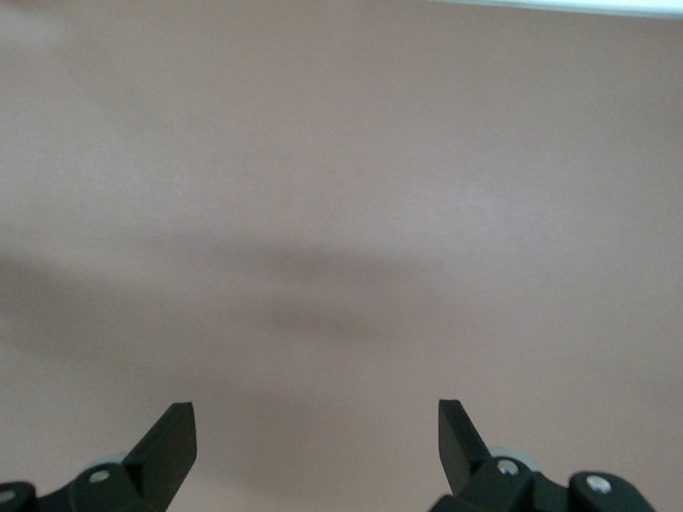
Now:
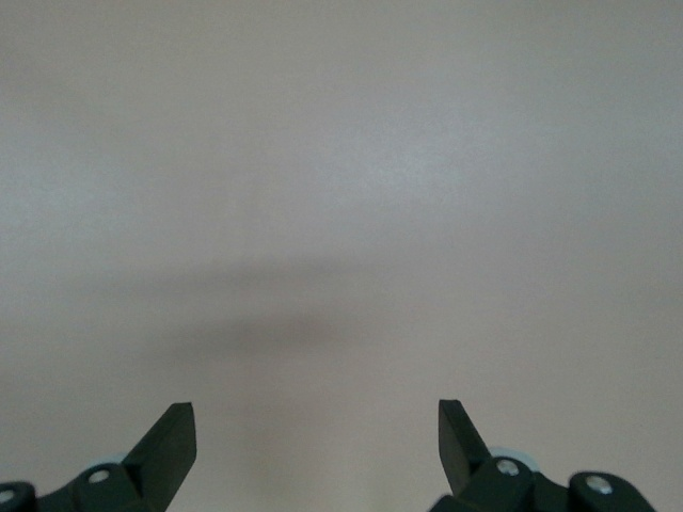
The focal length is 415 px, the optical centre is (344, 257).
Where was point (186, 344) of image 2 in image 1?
[207, 399]
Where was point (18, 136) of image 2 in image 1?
[100, 153]
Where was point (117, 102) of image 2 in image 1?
[199, 139]
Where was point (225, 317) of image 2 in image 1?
[253, 383]
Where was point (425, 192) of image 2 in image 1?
[503, 305]
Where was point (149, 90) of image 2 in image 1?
[232, 132]
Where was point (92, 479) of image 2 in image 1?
on the gripper
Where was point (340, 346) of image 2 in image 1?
[368, 448]
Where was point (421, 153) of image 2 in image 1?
[508, 260]
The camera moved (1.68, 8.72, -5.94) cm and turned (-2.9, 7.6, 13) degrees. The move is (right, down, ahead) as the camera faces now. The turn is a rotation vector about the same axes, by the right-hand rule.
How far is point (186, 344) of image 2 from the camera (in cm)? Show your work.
Match in image 1: (207, 399)
Lens distortion: small
With the camera's turn undone = (207, 399) rotated by (2.9, -7.6, -13) degrees = (182, 416)
Parallax in y = 416 − 344 = 72 px
Pixels from centre = 416 − 257 = 159 px
Depth = (focal length × move down − pixels from centre × move ahead) / parallax = (415 × 8.72 − 159 × (-5.94)) / 72 = (3618.8 − (-944.46)) / 72 = 4563.26 / 72 = 63.4 cm
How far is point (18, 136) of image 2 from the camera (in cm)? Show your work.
Match in image 1: (100, 153)
Lens distortion: small
With the camera's turn undone = (100, 153) rotated by (2.9, -7.6, -13) degrees = (-6, 190)
Parallax in y = 190 − 136 = 54 px
Pixels from centre = 190 − 257 = -67 px
Depth = (focal length × move down − pixels from centre × move ahead) / parallax = (415 × 8.72 − (-67) × (-5.94)) / 54 = (3618.8 − 397.98) / 54 = 3220.82 / 54 = 59.6 cm
